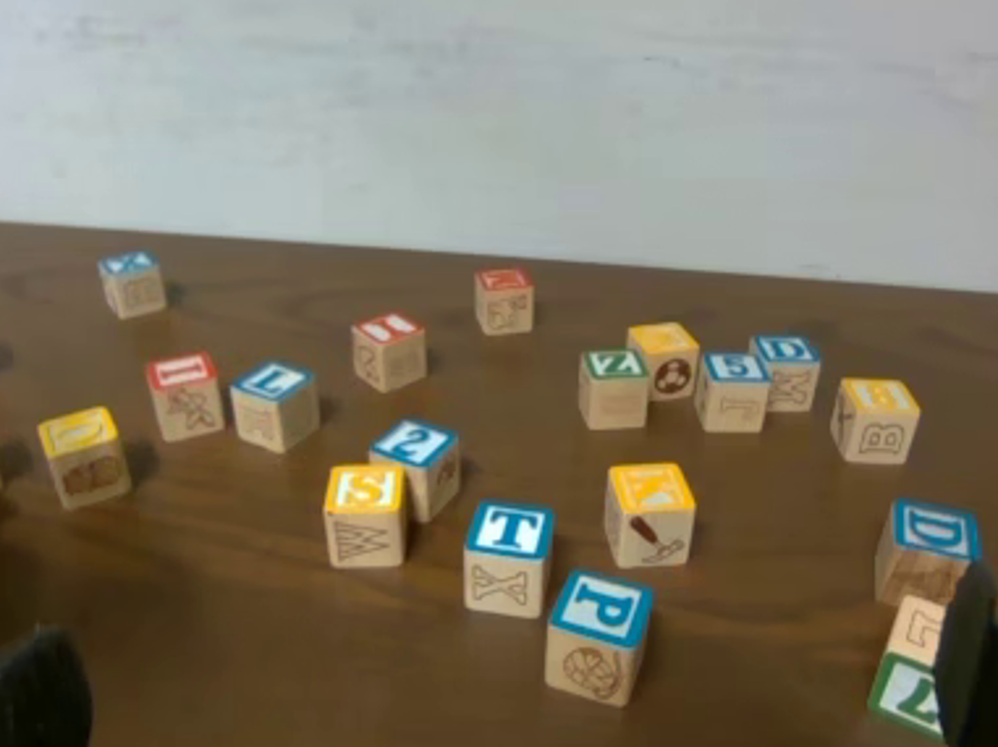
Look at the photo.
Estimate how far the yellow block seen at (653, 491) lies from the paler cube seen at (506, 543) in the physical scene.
about 6.9 centimetres
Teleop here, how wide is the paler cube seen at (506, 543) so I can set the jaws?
about 3.2 centimetres
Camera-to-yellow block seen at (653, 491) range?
about 34.7 centimetres
